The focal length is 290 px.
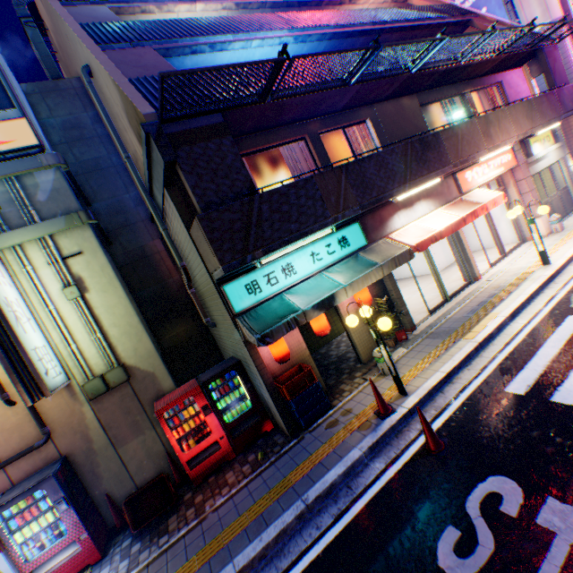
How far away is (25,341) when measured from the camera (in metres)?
5.39

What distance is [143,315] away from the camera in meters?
9.79

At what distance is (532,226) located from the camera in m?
12.4

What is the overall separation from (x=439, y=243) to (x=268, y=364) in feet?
38.0

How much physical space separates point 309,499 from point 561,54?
2350 cm

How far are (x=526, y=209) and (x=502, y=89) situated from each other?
219 inches

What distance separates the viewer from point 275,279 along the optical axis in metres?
7.06

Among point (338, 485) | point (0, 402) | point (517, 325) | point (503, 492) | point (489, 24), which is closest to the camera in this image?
point (503, 492)

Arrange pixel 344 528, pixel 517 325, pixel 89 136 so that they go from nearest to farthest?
pixel 344 528, pixel 517 325, pixel 89 136

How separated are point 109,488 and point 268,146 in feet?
31.0

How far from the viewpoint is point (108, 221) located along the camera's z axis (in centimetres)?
965

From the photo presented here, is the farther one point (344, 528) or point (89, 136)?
point (89, 136)

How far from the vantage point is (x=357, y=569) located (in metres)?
3.85

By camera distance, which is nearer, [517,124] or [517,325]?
[517,325]

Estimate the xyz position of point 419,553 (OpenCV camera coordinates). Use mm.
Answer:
(1719, 3456, 3705)

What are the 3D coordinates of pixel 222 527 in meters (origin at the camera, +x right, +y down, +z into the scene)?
(-1.18, 4.44, 5.27)

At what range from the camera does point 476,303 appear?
9.19 metres

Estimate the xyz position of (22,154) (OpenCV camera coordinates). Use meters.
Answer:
(-6.28, -3.14, 6.82)

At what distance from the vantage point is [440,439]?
519cm

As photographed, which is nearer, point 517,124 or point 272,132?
point 272,132

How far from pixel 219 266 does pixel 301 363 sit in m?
3.69

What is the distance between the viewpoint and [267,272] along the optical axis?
6992 millimetres

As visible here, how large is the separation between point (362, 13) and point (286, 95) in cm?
916
